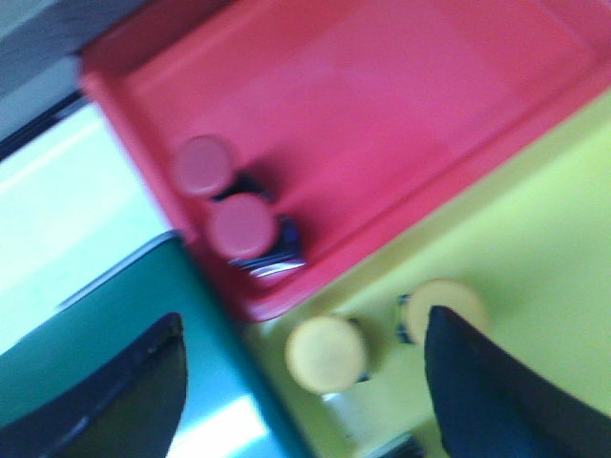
Q1. The red button near (242, 229) is fixed in place; which horizontal direction should the red tray near (368, 109) be shifted to reach it?
A1. left

Q2. When the yellow button near (326, 352) is moved over to the red tray near (368, 109), does it end up farther from the camera or closer to it?
A2. farther

Q3. Relative to the red tray near (368, 109), is the yellow button near (326, 352) up or down in the image?
A3. down

Q4. Is the gripper's fingertip position short of the red button near (242, 229) after moving 310 mm forward? (Y/N)
A4. N

Q5. Looking at the frame, which way is the red button near (242, 229) from the red tray near (368, 109), up or down?
A5. down

